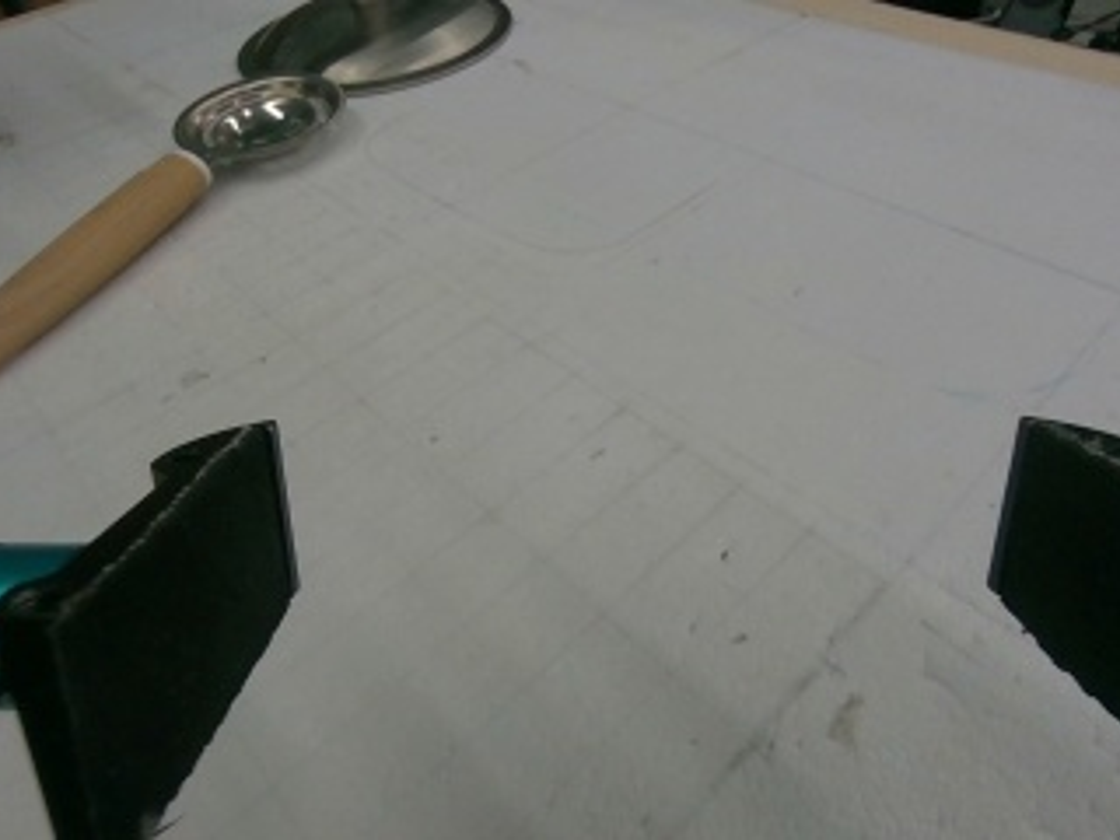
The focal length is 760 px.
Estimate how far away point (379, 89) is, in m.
0.363
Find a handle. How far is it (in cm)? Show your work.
Location: (99, 246)
Endpoints: (43, 253), (83, 302)
Size in the image = sqrt((83 - 43)^2 + (302 - 253)^2) = 63 px
Actual size: about 2.0 cm
Depth = focal length * actual size / size in the image = 760 * 2.0 / 63 = 24.1 cm
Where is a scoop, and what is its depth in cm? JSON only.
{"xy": [264, 113], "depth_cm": 33.4}
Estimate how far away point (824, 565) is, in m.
0.168
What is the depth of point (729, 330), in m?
0.225
